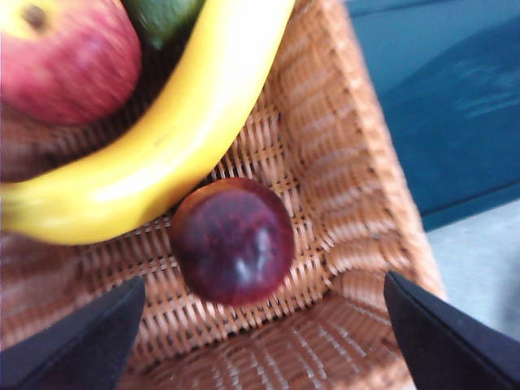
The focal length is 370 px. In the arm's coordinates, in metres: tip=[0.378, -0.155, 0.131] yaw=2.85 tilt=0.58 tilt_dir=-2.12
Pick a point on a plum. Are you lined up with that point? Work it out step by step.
Plum: at (233, 240)
Spot straight below the gripper: (255, 281)
Offset right in the picture ≈ -0.010 m
Offset up in the picture ≈ 0.017 m
Picture right, in the arm's axes = (cos(yaw), sin(yaw)) = (cos(2.85), sin(2.85)) = (-0.958, 0.287)
Picture up, in the arm's axes = (-sin(yaw), cos(yaw)) = (-0.287, -0.958)
Move = offset right × picture right + offset up × picture up = -0.010 × (-0.958, 0.287) + 0.017 × (-0.287, -0.958) = (0.005, -0.019) m
Target = tip + move = (0.378, -0.155) + (0.005, -0.019) = (0.383, -0.174) m
Distance to move = √(0.005² + (-0.019)²) = 0.01965 m
Lined up (within 0.02 m)? 0.01965 < 0.02, so yes
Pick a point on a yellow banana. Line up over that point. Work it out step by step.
Yellow banana: at (155, 155)
Spot straight below the gripper: (255, 281)
Offset right in the picture ≈ -0.045 m
Offset up in the picture ≈ 0.056 m
Picture right, in the arm's axes = (cos(yaw), sin(yaw)) = (cos(2.85), sin(2.85)) = (-0.958, 0.287)
Picture up, in the arm's axes = (-sin(yaw), cos(yaw)) = (-0.287, -0.958)
Move = offset right × picture right + offset up × picture up = -0.045 × (-0.958, 0.287) + 0.056 × (-0.287, -0.958) = (0.027, -0.067) m
Target = tip + move = (0.378, -0.155) + (0.027, -0.067) = (0.405, -0.222) m
Distance to move = √(0.027² + (-0.067)²) = 0.072 m
Lined up already (within 0.02 m)? 0.072 ≥ 0.02, so no
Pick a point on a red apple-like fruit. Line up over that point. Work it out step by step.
Red apple-like fruit: at (69, 61)
Spot straight below the gripper: (255, 281)
Offset right in the picture ≈ -0.077 m
Offset up in the picture ≈ 0.087 m
Picture right, in the arm's axes = (cos(yaw), sin(yaw)) = (cos(2.85), sin(2.85)) = (-0.958, 0.287)
Picture up, in the arm's axes = (-sin(yaw), cos(yaw)) = (-0.287, -0.958)
Move = offset right × picture right + offset up × picture up = -0.077 × (-0.958, 0.287) + 0.087 × (-0.287, -0.958) = (0.049, -0.105) m
Target = tip + move = (0.378, -0.155) + (0.049, -0.105) = (0.427, -0.260) m
Distance to move = √(0.049² + (-0.105)²) = 0.116 m
Lined up already (within 0.02 m)? 0.116 ≥ 0.02, so no
